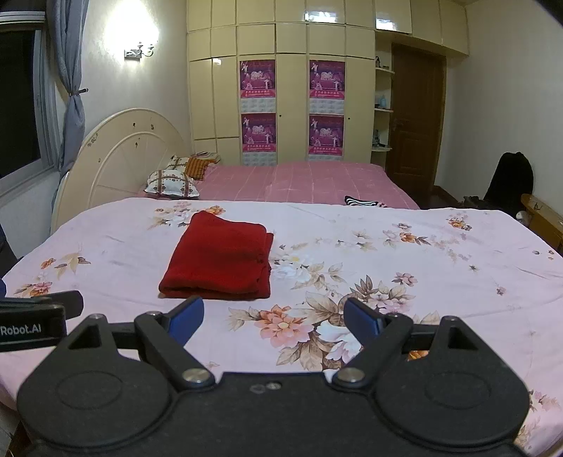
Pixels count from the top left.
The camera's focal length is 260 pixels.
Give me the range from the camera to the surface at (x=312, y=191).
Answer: 160 centimeters.
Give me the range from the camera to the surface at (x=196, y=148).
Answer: 289 centimeters.
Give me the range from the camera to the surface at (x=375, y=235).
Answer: 69 centimeters.
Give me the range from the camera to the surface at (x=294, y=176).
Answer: 188 centimeters.
